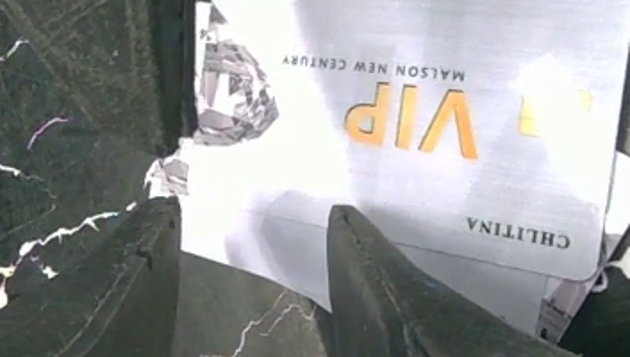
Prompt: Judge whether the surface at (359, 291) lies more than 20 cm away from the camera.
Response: No.

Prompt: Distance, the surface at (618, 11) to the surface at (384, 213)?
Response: 5.5 cm.

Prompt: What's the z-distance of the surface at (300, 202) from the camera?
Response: 16.0 cm.

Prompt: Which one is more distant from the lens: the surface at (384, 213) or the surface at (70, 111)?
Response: The surface at (70, 111).

